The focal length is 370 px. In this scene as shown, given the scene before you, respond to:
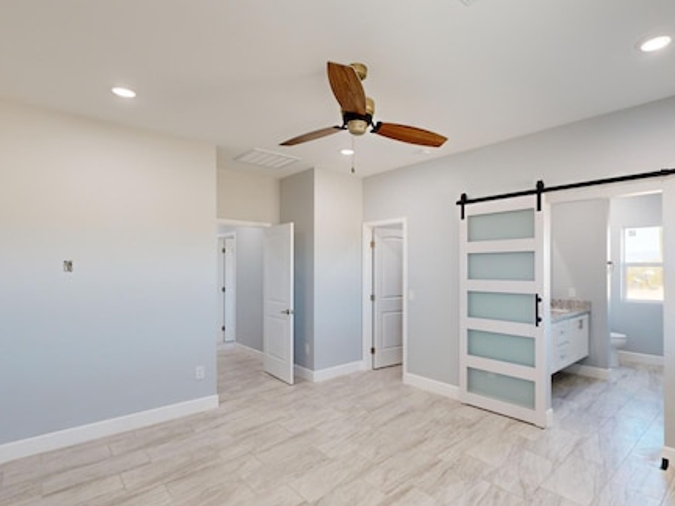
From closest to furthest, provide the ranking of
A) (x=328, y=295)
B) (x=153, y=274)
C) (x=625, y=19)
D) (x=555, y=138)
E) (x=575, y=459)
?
(x=625, y=19), (x=575, y=459), (x=555, y=138), (x=153, y=274), (x=328, y=295)

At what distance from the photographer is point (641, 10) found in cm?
174

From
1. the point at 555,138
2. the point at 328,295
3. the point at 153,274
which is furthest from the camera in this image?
the point at 328,295

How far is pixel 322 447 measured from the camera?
10.2 feet

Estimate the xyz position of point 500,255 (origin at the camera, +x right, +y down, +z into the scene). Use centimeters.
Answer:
(171, 3, 368)

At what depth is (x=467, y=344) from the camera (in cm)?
393

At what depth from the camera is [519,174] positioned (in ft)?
11.7

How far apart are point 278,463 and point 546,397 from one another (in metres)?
2.41

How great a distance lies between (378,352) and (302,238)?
1987 mm

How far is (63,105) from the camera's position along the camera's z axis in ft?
11.0

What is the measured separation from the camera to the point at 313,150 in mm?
4229

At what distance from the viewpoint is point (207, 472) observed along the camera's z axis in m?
2.84

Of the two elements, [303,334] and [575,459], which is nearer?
[575,459]

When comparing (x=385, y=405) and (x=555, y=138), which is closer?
(x=555, y=138)

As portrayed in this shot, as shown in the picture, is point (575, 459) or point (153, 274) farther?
point (153, 274)

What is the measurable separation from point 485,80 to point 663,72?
1.15m

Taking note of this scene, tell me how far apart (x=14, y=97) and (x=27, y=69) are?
2.07ft

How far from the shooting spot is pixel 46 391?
11.1 ft

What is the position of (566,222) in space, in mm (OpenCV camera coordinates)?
(3229, -425, 4855)

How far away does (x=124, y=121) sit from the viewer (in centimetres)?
365

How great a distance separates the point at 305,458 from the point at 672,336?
295 cm

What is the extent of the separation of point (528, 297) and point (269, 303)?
342cm

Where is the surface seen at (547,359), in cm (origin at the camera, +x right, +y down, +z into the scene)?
(200, 101, 326)
